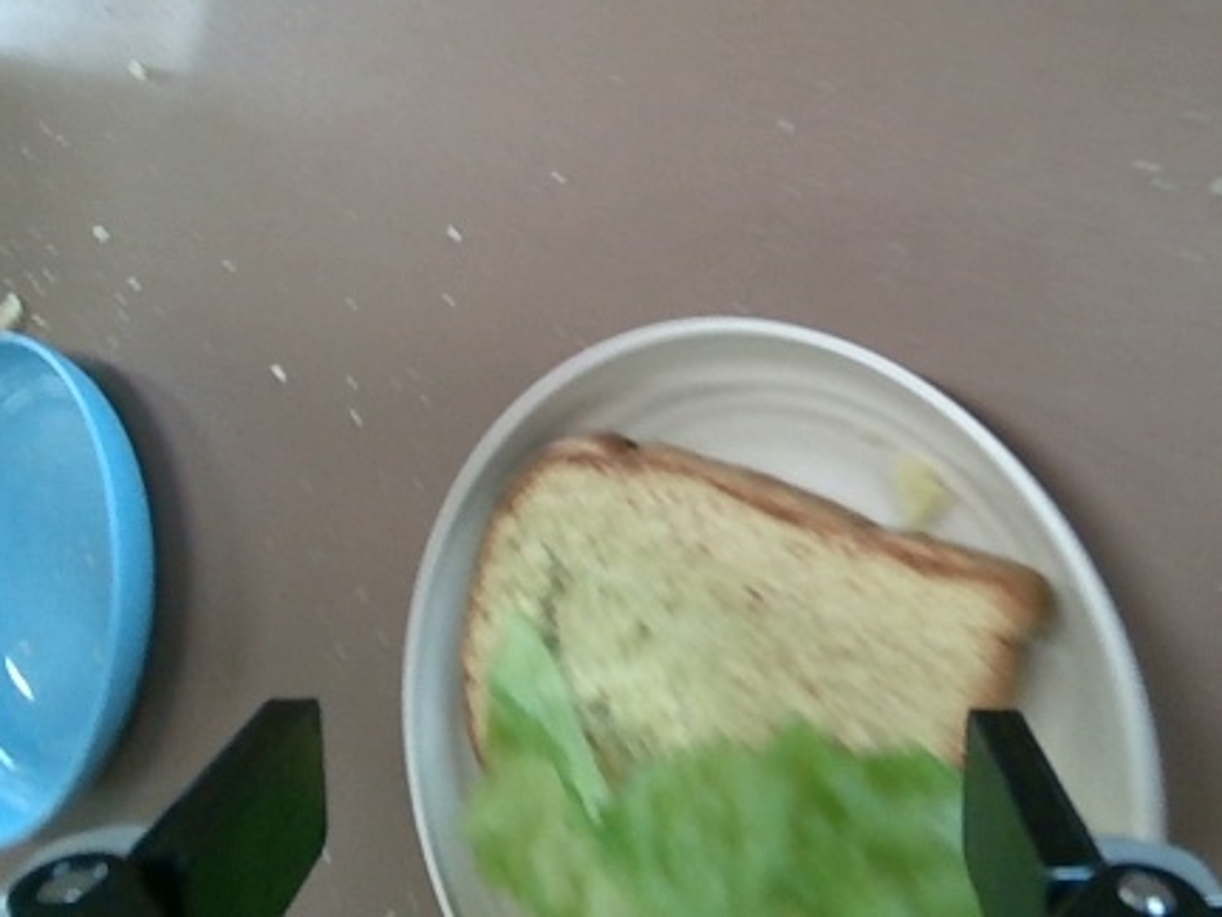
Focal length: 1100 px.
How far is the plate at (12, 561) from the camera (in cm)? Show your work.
Physical size ≈ 19.3 cm
Edges: (11, 335), (11, 841)
Size in pixels = 841 - 335 = 506 px
Depth = focal length × physical size / size in pixels = 1100 × 19.3 / 506 = 42.0 cm
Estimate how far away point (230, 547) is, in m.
0.39
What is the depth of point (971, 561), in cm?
23.6
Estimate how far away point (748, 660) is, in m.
0.26
